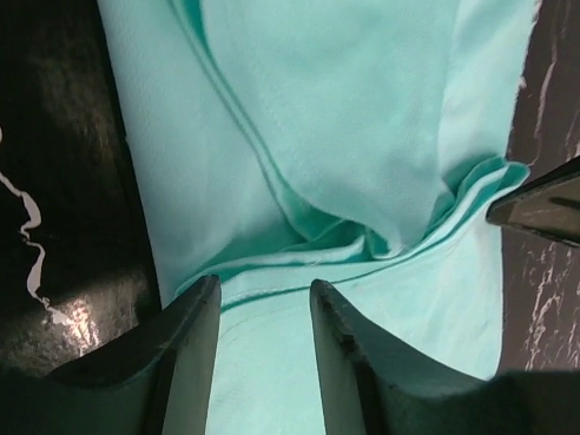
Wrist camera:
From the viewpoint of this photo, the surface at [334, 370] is 10.1 centimetres away.
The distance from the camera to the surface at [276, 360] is 19.4 centimetres.
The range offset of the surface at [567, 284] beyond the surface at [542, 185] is 18.8 centimetres.
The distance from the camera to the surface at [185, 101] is 14.3 centimetres.
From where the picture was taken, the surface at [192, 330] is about 9.8 centimetres away.
